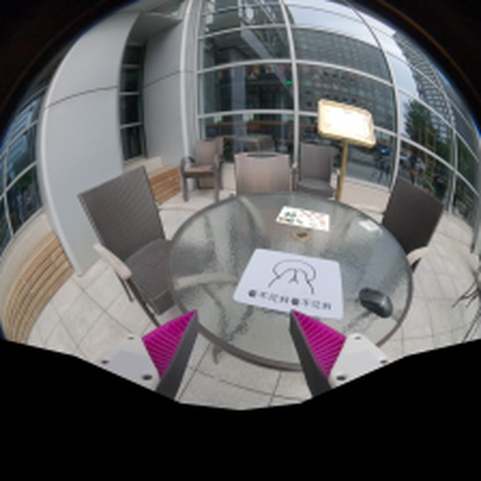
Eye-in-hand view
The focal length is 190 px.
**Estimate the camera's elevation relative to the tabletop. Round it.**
~0.37 meters.

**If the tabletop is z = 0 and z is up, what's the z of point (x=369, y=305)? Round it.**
~0.02 meters.

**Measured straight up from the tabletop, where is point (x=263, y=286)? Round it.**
~0.00 meters.

